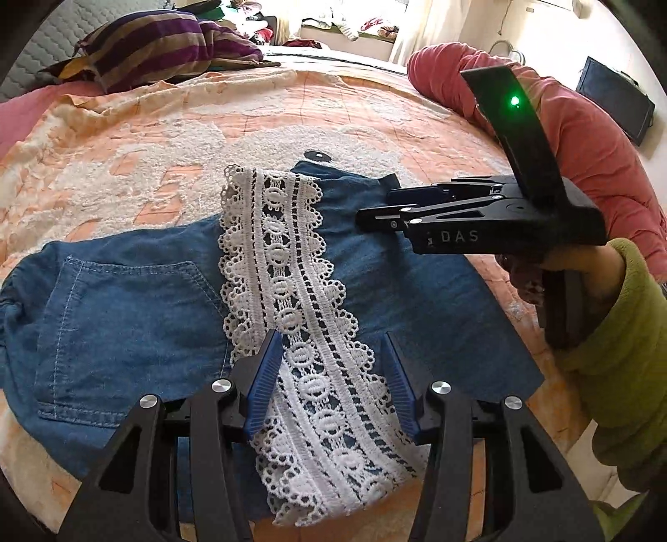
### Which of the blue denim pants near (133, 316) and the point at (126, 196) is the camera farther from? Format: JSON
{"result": "point at (126, 196)"}

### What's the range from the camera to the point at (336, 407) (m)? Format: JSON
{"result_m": 0.102}

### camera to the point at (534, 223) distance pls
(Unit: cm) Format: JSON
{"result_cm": 8.8}

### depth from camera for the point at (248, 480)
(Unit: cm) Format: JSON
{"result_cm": 7.8}

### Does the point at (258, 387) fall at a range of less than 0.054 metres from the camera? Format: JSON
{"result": false}

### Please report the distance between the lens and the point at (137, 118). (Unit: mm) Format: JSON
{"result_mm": 284}

